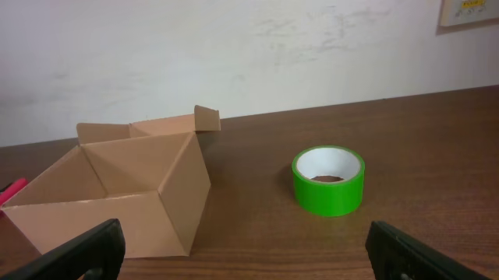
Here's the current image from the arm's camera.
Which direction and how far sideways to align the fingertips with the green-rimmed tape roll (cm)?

Right: 9.7cm.

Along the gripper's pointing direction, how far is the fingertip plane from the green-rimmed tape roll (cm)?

17.1cm.

